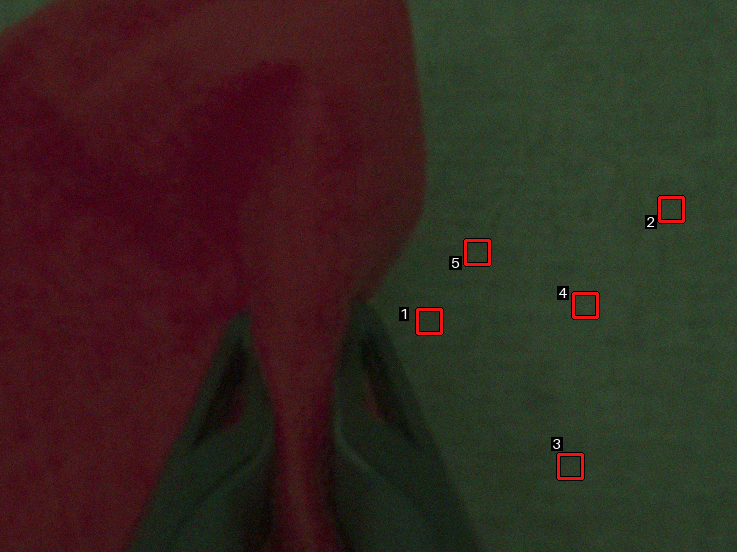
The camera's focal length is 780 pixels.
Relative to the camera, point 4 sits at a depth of 149mm.
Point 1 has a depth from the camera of 153mm.
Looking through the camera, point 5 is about 156mm away.
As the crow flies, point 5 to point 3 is 43mm.
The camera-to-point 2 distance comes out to 153mm.
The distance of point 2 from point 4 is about 26mm.
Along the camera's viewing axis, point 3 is 139mm out.
